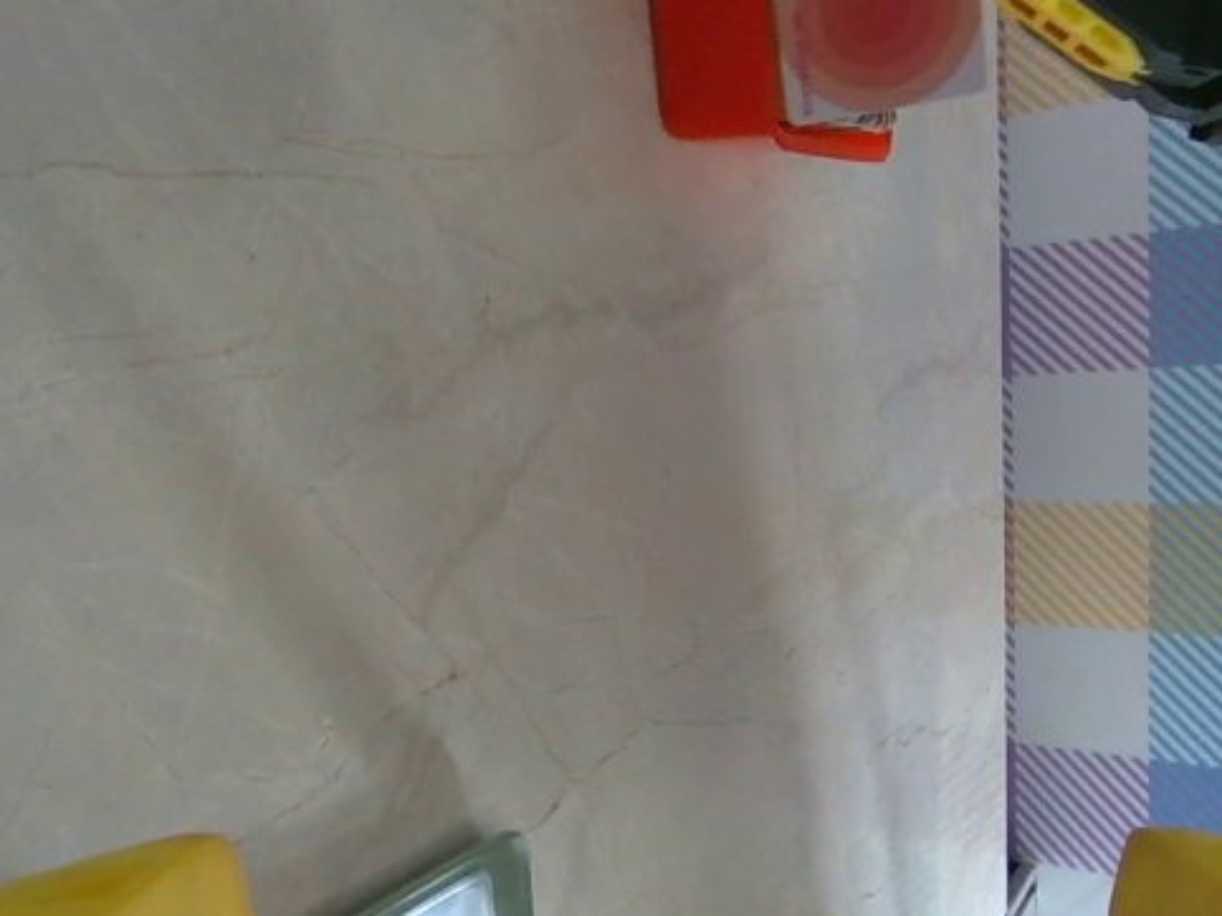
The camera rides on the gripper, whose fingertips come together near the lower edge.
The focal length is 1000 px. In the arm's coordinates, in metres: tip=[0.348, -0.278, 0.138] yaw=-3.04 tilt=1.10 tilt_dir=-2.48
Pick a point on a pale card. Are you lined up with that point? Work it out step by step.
Pale card: pixel (884, 1)
Where the gripper would land if it went straight down: (31, 755)
Gap right in the picture ≈ 0.174 m
Gap up in the picture ≈ 0.179 m
Picture right, in the arm's axes = (cos(yaw), sin(yaw)) = (cos(-3.04), sin(-3.04)) = (-0.995, -0.101)
Picture up, in the arm's axes = (-sin(yaw), cos(yaw)) = (0.101, -0.995)
Move = gap right × picture right + gap up × picture up = 0.174 × (-0.995, -0.101) + 0.179 × (0.101, -0.995) = (-0.155, -0.196) m
New position = tip + move = (0.348, -0.278) + (-0.155, -0.196) = (0.193, -0.474) m
Length of the move = √((-0.155)² + (-0.196)²) = 0.250 m
Lined up (within 0.02 m)? 0.250 ≥ 0.02, so no
